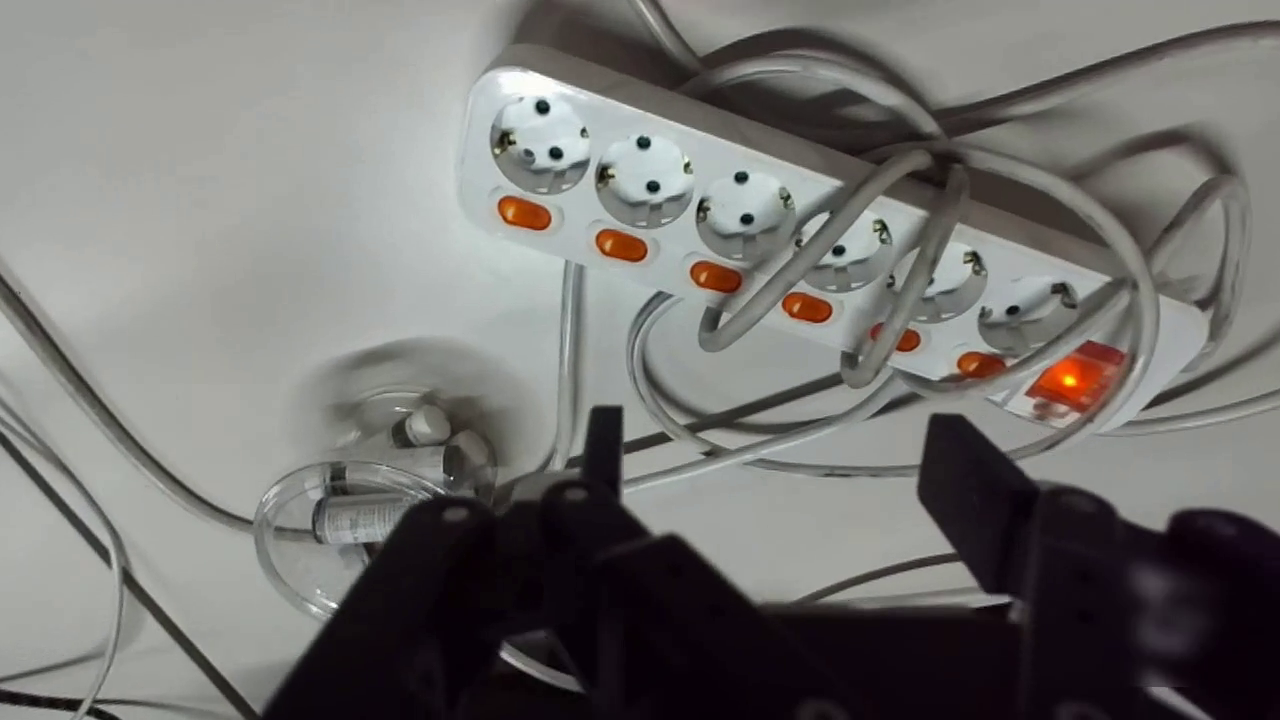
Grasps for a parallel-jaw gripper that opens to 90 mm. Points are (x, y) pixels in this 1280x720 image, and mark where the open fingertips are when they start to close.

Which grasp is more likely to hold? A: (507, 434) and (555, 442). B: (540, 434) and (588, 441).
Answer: B

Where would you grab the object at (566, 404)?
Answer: [[524, 424], [606, 436]]

